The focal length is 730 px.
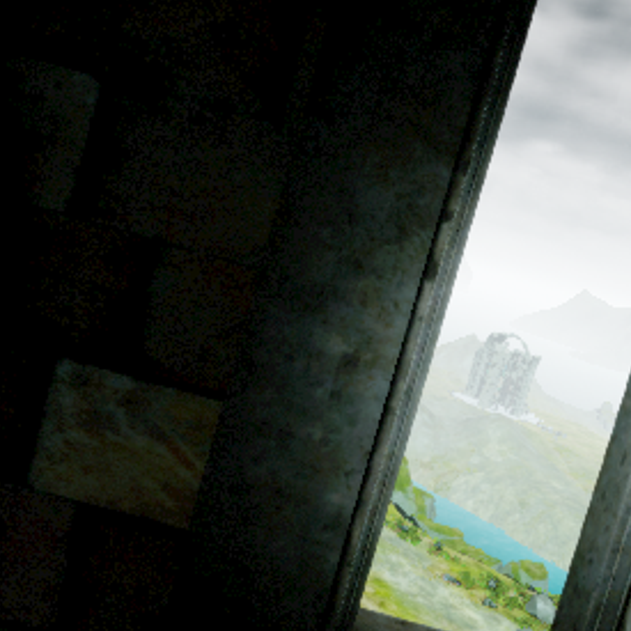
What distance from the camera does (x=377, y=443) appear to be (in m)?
3.54

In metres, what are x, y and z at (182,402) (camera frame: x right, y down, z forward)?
(-0.41, 0.26, 2.20)

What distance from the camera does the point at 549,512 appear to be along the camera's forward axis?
74971 mm

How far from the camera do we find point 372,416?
3533mm

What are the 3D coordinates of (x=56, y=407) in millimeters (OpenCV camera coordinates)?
(-788, 272, 2171)

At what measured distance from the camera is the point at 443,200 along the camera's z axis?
3418 mm

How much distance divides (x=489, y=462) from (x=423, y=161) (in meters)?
83.4

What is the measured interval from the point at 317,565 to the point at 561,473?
283 ft

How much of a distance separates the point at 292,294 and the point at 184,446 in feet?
4.37

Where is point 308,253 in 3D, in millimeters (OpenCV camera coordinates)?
(-48, -296, 3402)

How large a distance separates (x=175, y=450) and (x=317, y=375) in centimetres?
134

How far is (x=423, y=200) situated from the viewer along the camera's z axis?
341cm

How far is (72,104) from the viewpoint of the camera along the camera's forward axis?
2.05 metres

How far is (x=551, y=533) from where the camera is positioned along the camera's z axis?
73094 mm

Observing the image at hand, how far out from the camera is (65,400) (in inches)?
85.4

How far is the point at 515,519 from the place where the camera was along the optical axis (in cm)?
7537
